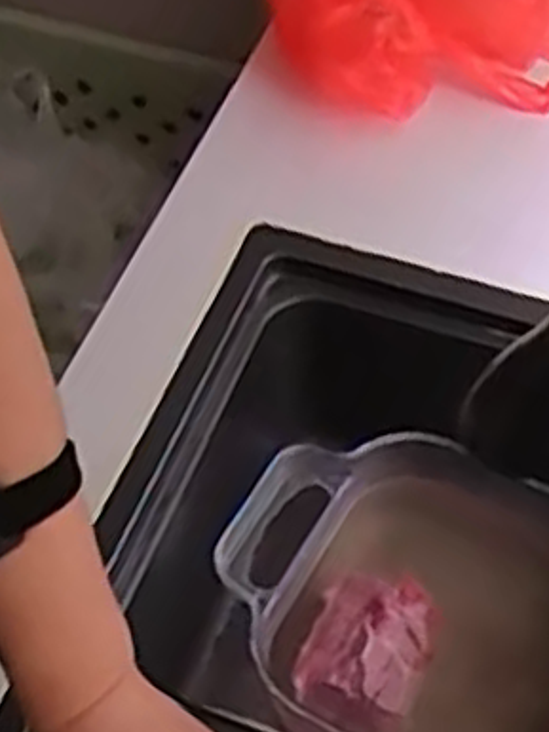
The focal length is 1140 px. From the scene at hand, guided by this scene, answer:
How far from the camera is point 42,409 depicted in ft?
1.507

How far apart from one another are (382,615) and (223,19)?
0.616 meters

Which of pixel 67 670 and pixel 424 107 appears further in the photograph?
pixel 424 107

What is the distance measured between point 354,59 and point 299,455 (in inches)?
10.83

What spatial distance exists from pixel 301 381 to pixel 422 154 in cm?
19.6

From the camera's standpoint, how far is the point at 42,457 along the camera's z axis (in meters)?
0.464

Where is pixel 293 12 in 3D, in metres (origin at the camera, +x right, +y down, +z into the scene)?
(0.016, -0.256, 0.868)

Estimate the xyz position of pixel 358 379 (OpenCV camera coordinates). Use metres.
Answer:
(0.060, 0.010, 0.817)

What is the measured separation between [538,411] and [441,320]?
0.092 meters

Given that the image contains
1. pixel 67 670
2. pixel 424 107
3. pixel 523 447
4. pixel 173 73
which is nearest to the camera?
pixel 67 670

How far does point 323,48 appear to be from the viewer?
32.95 inches

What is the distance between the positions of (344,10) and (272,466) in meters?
0.323

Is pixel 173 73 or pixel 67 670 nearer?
pixel 67 670

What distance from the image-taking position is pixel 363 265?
2.629ft

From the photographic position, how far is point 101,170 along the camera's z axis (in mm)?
1241

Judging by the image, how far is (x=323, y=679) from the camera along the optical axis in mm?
756

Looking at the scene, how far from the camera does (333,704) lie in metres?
0.748

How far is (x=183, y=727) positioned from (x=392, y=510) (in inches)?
14.81

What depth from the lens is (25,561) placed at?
0.464 meters

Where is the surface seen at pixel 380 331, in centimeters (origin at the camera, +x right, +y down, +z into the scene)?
(7.4, -2.3, 79.6)

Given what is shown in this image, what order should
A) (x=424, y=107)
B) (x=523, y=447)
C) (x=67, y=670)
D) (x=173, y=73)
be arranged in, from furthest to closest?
(x=173, y=73), (x=424, y=107), (x=523, y=447), (x=67, y=670)

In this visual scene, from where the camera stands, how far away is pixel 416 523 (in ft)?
2.839
